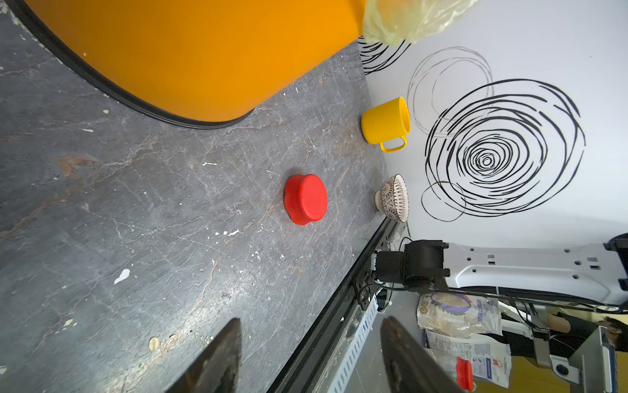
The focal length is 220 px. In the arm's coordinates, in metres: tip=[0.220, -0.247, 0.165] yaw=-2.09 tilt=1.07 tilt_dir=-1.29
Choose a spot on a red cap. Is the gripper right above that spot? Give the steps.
Red cap: at (306, 193)
Spot straight below the gripper: (169, 287)
Offset right in the image ≈ 0.146 m
Offset up in the image ≈ 0.101 m
Image right, in the arm's axes = (cos(yaw), sin(yaw)) = (cos(-2.09), sin(-2.09)) = (-0.496, -0.868)
Image up, in the arm's axes = (-sin(yaw), cos(yaw)) = (0.868, -0.496)
Move = offset right × image right + offset up × image up = 0.146 × (-0.496, -0.868) + 0.101 × (0.868, -0.496) = (0.015, -0.177) m
Goal = tip + move = (0.220, -0.247) + (0.015, -0.177) = (0.235, -0.424) m
Distance to move = √(0.015² + (-0.177)²) = 0.178 m
Lined up (within 0.02 m)? 0.178 ≥ 0.02, so no
